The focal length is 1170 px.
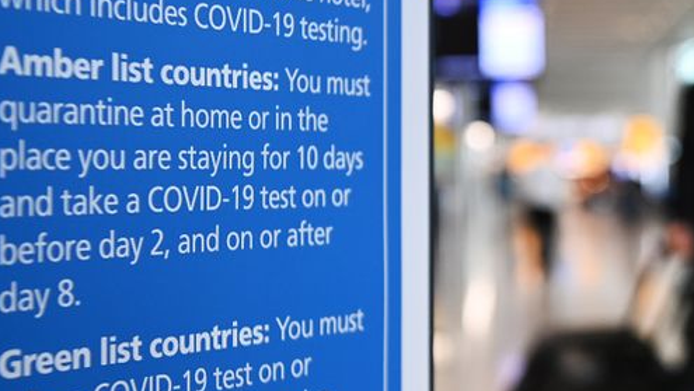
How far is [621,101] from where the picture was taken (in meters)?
63.0

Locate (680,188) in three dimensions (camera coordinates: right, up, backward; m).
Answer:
(1.09, 0.02, -3.73)

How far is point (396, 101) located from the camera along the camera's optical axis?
1395 millimetres

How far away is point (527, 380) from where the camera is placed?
3807mm

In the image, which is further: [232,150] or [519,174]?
[519,174]

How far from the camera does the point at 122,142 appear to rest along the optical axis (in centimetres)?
117

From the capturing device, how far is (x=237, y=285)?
4.13 feet

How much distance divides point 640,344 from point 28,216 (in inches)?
118

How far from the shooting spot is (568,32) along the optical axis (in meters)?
39.6

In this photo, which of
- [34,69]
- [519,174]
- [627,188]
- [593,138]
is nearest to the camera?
[34,69]

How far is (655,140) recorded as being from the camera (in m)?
33.5

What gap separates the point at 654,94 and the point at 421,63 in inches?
1909

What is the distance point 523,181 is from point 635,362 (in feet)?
28.4

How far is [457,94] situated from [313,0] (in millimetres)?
17761

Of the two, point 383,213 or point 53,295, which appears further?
point 383,213

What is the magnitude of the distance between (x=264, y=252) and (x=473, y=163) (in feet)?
94.4

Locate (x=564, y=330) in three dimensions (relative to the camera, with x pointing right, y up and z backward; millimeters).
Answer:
(732, -454, -3897)

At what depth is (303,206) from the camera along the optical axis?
1306 millimetres

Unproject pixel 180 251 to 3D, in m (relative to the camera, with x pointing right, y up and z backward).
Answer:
(-0.17, -0.06, -1.21)

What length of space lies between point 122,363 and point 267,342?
17cm

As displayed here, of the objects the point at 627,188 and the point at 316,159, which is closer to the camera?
the point at 316,159

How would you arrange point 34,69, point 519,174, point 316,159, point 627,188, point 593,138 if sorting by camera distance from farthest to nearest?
1. point 593,138
2. point 627,188
3. point 519,174
4. point 316,159
5. point 34,69

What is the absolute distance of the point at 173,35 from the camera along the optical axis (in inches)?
47.5
